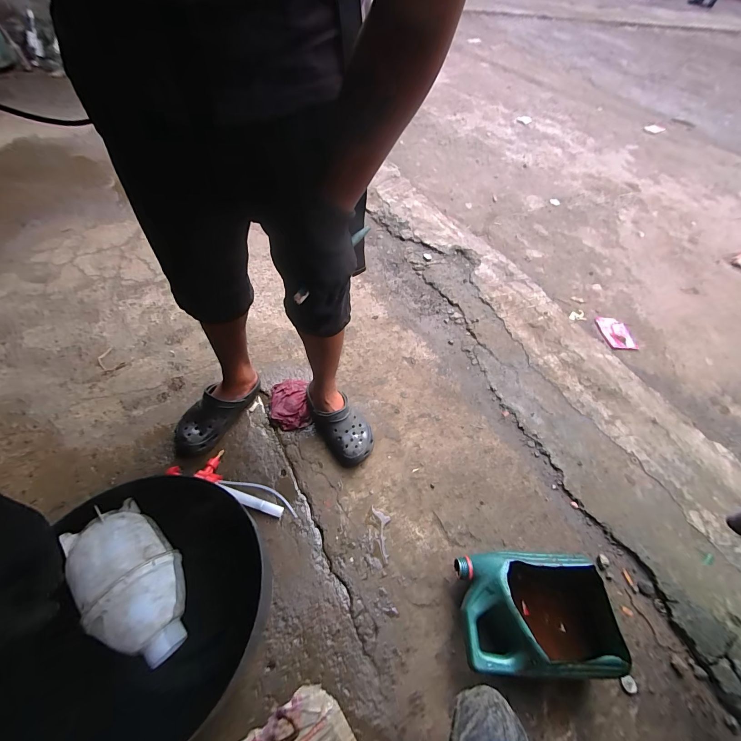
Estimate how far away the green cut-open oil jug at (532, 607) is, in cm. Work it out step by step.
Edge pixels: (460, 616), (615, 617)
Physical size ≈ 30.3 cm
Apparent size = √((615 - 460)² + (617 - 616)²) = 155 px
Focal length ≈ 320 px
Depth = focal length · physical size / apparent size = 320 · 30.3 / 155 = 62.6 cm
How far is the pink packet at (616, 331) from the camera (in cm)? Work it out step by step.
Edge pixels: (595, 319), (638, 348)
Physical size ≈ 19.5 cm
Apparent size = √((638 - 595)² + (348 - 319)²) = 52 px
Depth = focal length · physical size / apparent size = 320 · 19.5 / 52 = 120.0 cm
